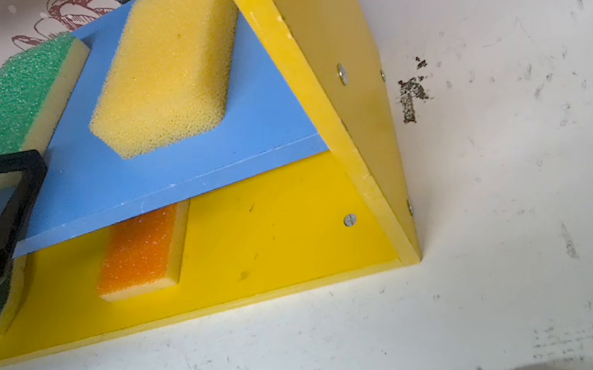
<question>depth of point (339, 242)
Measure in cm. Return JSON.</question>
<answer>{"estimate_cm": 33.0}</answer>
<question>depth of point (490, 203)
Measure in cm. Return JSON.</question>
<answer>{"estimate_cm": 30.6}</answer>
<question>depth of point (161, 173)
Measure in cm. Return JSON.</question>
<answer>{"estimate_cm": 24.2}</answer>
